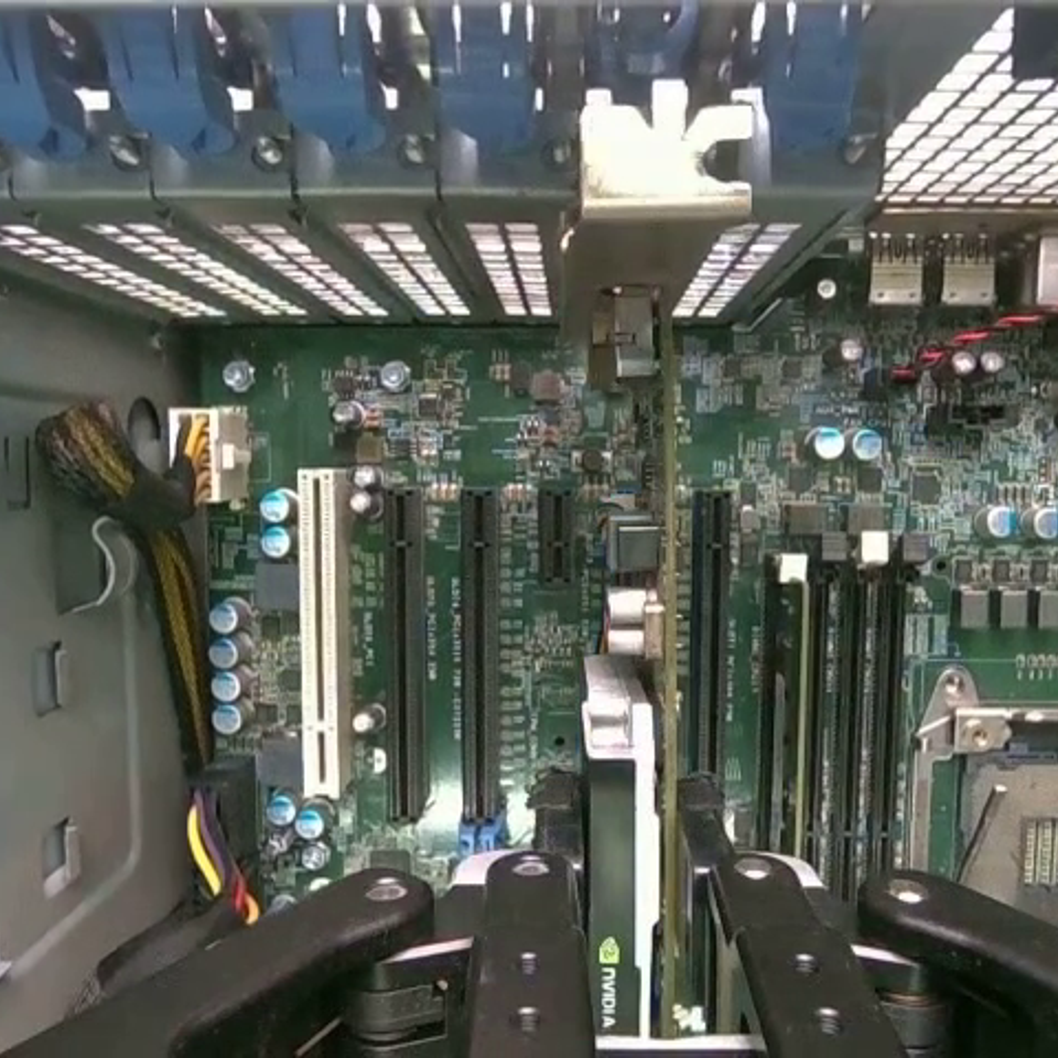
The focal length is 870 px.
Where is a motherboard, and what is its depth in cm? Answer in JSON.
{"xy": [979, 578], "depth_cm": 23.3}
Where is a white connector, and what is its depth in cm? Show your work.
Pixel: (230, 452)
Endpoints: (209, 408), (209, 503)
Size in pixels = 503 − 408 = 95 px
Real size ≈ 2.3 cm
Distance from the camera = focal length × real size ÷ size in pixels = 870 × 2.3 ÷ 95 = 21.1 cm
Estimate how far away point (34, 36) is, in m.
0.11
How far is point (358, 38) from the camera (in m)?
0.11
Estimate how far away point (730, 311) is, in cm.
21.2
